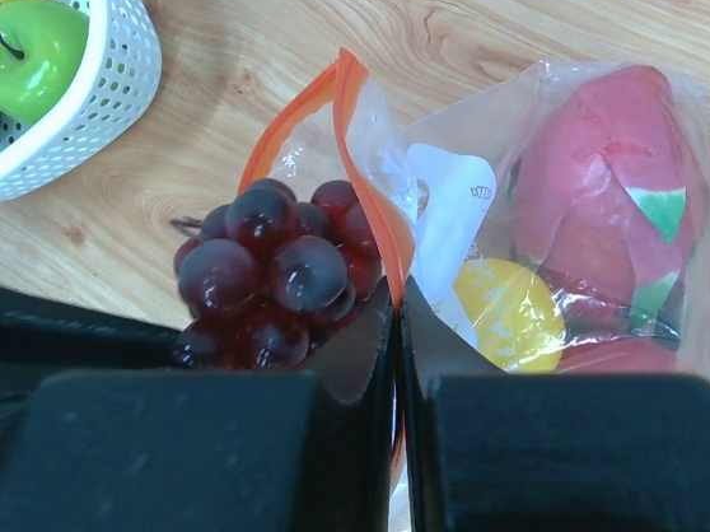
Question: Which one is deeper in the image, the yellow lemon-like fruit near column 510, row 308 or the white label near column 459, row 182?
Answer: The yellow lemon-like fruit

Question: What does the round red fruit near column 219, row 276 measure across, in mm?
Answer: ~19 millimeters

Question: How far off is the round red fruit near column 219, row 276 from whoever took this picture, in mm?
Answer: ~118 millimeters

